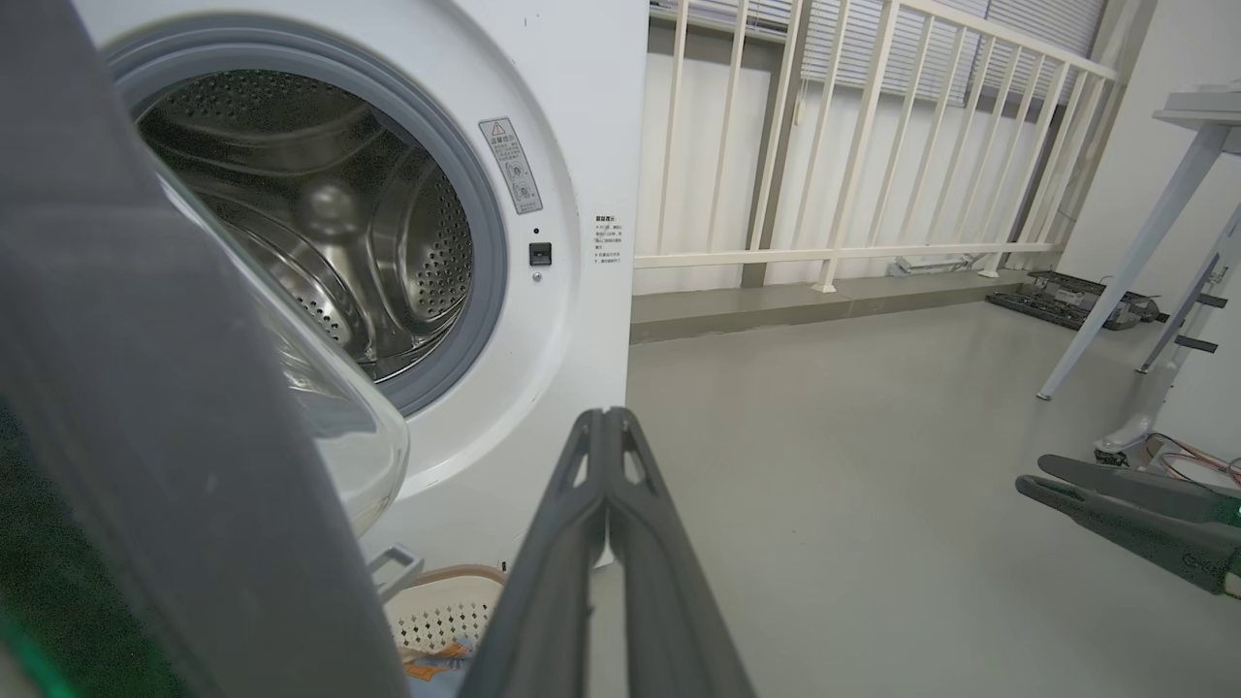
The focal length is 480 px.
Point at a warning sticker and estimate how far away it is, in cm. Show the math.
Location: (497, 127)
Edges: (493, 119), (533, 211)
Size in pixels = sqrt((533 - 493)^2 + (211 - 119)^2) = 100 px
Actual size: about 8.0 cm
Depth = focal length * actual size / size in pixels = 480 * 8.0 / 100 = 38.4 cm
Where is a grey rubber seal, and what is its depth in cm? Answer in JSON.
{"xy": [196, 47], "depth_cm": 29.1}
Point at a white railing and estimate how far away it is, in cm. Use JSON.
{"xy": [993, 161], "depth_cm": 187.1}
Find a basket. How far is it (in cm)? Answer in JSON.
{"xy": [437, 612], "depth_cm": 49.4}
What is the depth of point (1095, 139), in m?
2.016
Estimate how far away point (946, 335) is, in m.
1.600
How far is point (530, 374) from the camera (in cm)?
49.3
